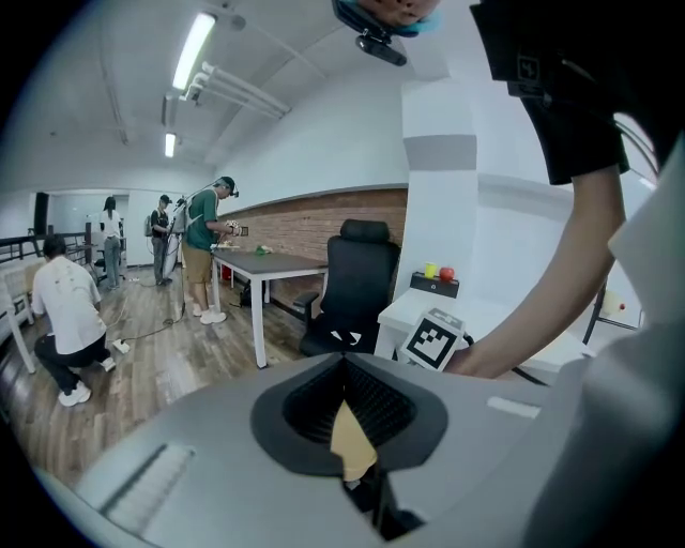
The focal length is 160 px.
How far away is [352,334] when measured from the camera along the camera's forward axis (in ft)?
2.933

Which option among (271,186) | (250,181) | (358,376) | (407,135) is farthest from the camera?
(250,181)

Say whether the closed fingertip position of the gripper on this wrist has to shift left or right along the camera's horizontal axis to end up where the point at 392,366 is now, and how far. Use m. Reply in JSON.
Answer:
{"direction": "right", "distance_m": 0.023}

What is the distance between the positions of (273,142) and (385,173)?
1.880 meters

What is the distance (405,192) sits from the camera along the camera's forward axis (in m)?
1.088

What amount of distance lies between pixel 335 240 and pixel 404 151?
0.814 m

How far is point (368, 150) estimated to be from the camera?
108.1 cm

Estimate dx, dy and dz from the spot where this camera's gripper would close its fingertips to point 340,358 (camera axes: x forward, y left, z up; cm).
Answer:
(-1.1, 0.7, -0.2)

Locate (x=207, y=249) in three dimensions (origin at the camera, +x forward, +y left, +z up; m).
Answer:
(1.322, 1.298, 0.229)

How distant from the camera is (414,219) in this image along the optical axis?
35.58 inches

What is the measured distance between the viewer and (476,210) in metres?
0.691

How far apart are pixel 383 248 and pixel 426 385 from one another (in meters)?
1.093

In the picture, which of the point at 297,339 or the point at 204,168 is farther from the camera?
the point at 204,168

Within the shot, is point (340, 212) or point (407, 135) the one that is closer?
point (407, 135)

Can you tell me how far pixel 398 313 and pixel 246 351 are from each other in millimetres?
1319

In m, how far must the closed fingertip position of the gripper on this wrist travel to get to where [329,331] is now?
0.842

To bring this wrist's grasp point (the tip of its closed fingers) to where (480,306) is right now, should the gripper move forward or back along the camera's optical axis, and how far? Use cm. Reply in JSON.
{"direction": "forward", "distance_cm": 49.6}

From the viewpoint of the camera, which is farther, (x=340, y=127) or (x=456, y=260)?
(x=340, y=127)

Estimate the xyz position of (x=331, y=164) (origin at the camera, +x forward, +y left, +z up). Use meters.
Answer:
(1.297, 0.075, 0.983)

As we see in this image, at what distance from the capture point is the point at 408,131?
2.328 feet

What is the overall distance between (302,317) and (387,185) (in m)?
1.611

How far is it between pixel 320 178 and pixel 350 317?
4.119 feet

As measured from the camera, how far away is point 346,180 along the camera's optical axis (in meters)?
1.225

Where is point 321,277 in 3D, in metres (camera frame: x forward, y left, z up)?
(1.643, 0.184, -0.046)

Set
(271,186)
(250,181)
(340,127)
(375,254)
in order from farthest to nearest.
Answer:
(250,181) → (271,186) → (340,127) → (375,254)

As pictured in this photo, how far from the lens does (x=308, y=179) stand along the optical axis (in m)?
1.471

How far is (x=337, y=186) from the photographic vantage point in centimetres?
127.7
